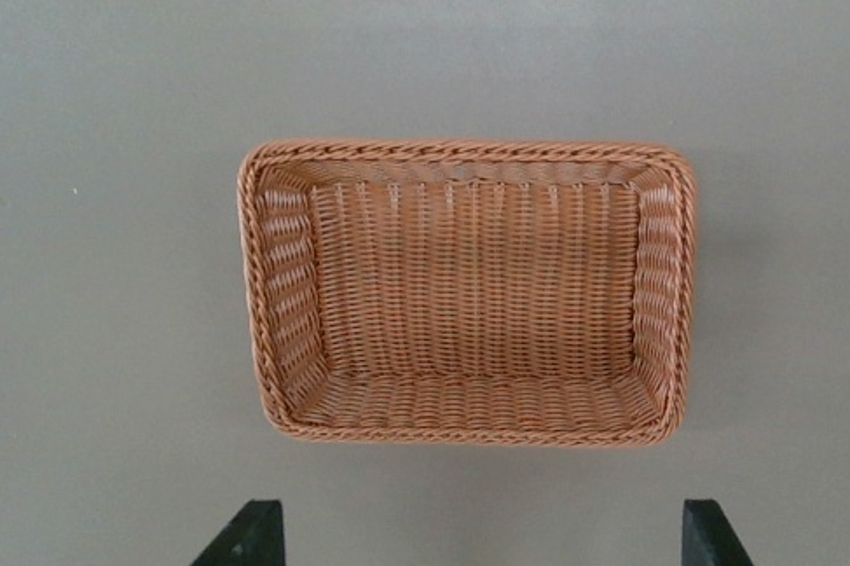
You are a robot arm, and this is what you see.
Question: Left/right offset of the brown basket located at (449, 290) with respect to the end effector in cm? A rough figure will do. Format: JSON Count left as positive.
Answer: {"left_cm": 6}

